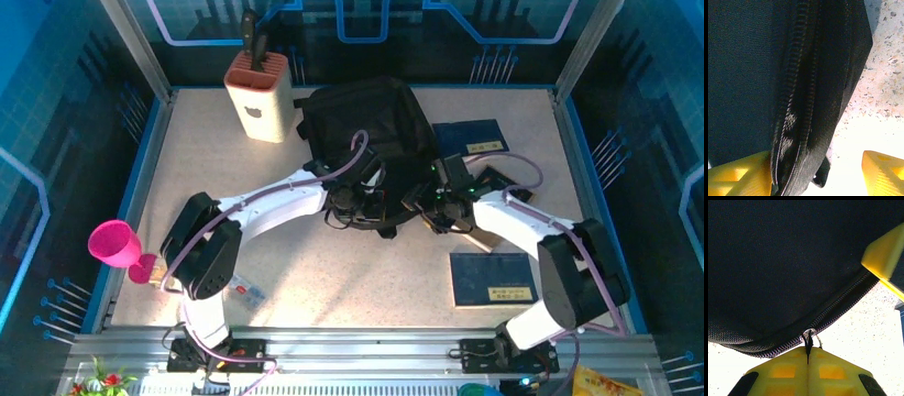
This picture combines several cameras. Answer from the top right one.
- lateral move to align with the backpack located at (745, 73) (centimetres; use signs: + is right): -7.4
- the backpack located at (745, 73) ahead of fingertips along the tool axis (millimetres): 90
